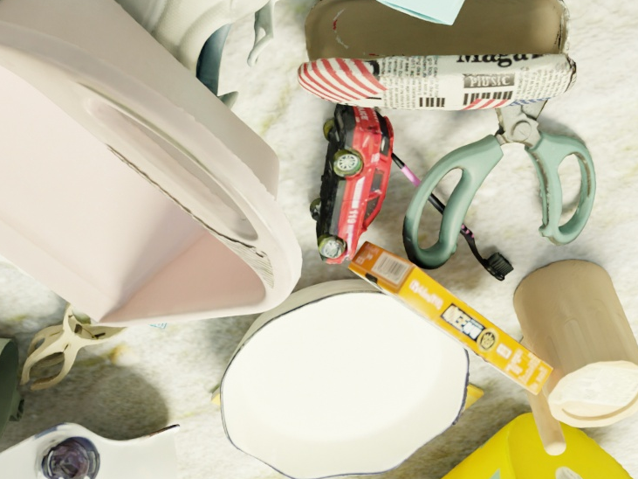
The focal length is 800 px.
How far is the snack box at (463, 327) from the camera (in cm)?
58.0
